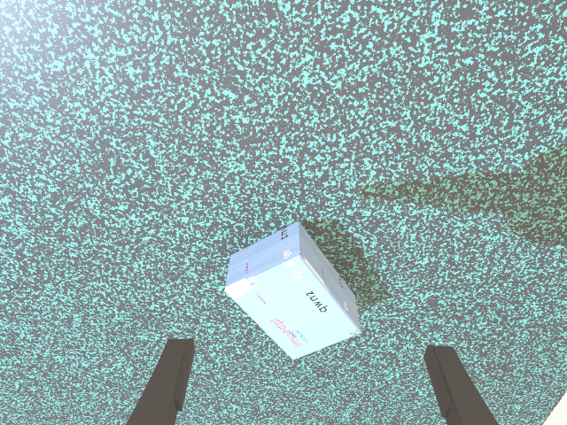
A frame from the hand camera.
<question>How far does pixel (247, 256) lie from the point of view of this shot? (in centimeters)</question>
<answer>22.4</answer>
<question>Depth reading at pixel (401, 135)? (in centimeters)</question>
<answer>19.4</answer>
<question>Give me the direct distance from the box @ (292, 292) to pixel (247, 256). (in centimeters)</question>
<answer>3.2</answer>
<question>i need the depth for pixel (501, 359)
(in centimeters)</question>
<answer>28.8</answer>
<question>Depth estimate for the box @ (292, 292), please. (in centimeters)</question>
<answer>21.1</answer>
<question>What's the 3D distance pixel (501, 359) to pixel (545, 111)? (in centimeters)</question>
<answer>18.2</answer>
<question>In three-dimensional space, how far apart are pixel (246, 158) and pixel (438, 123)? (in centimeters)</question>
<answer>9.1</answer>
